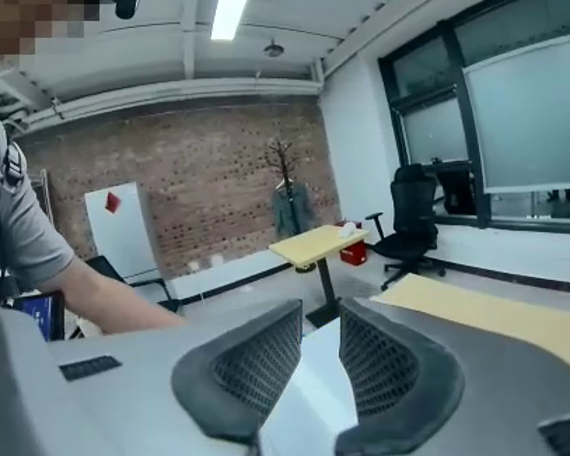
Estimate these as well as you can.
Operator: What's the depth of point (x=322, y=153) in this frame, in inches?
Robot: Around 127.4 in
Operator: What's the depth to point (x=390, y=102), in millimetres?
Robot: Around 2160 mm
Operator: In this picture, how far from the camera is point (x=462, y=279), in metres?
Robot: Around 1.629 m
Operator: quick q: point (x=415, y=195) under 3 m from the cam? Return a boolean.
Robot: True
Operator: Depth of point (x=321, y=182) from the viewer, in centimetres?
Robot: Around 328.7 cm
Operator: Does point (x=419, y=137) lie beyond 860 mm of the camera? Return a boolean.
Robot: True
